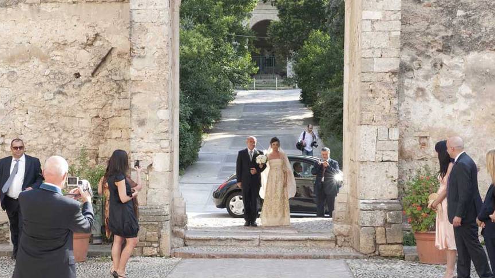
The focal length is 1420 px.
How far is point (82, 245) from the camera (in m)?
18.76
